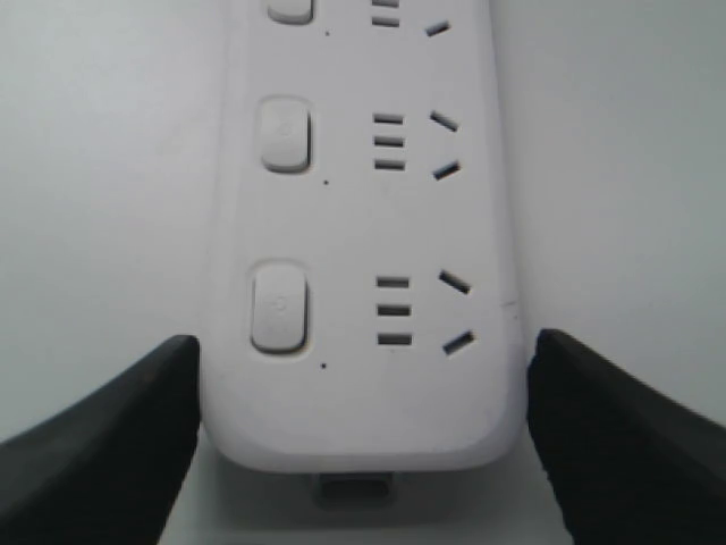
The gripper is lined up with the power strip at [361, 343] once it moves 0.1 inches to the left and 0.4 inches up.
